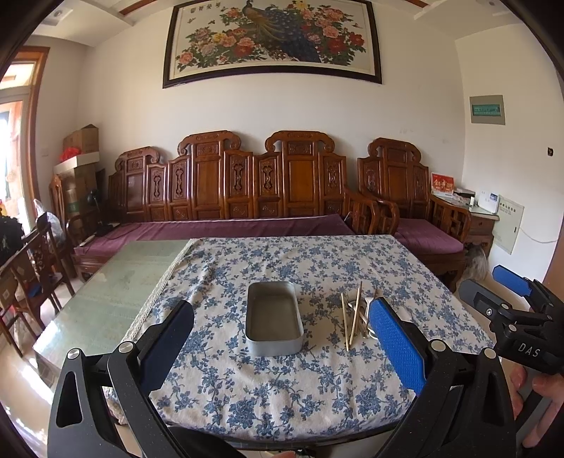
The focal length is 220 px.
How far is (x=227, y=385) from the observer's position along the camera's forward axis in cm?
34.4

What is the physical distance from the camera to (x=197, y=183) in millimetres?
1560

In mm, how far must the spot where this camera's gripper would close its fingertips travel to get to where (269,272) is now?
603

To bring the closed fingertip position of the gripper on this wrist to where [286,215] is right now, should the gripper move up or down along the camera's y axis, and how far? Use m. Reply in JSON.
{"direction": "up", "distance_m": 0.219}

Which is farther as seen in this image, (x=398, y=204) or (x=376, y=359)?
(x=398, y=204)

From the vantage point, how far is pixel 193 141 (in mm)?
1474

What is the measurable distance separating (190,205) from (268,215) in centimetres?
62.2

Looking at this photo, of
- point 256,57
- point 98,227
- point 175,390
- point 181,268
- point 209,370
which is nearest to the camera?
point 175,390

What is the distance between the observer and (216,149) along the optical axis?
1.504 m

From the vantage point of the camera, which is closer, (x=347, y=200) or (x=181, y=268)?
(x=181, y=268)

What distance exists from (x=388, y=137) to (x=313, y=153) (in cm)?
68.3

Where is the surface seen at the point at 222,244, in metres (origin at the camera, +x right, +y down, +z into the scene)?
(-0.260, 0.020, 0.934)

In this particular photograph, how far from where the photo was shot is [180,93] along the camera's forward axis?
1.340 m

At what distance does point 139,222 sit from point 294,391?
1.825m

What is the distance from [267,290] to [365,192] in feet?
3.921

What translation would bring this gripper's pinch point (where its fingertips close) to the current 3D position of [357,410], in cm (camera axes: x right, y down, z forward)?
(13.9, 27.6, 15.4)

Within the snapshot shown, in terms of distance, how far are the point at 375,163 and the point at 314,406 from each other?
1.685 metres

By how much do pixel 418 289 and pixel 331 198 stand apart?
3.620 ft

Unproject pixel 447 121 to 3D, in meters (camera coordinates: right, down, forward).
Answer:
(1.608, -1.151, 1.393)

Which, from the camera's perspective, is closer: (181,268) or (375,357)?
(375,357)

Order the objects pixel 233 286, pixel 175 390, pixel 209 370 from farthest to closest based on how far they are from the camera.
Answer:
1. pixel 233 286
2. pixel 209 370
3. pixel 175 390

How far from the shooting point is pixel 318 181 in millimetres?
1567

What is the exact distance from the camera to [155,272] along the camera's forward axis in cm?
70.8

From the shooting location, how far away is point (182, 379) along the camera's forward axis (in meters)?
0.341

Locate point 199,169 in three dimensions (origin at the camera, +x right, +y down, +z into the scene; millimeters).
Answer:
(-641, -549, 1538)

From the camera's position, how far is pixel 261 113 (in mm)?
1452

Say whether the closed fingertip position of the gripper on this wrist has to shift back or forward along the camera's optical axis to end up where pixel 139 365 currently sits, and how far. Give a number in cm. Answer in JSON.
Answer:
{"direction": "back", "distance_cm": 7.0}
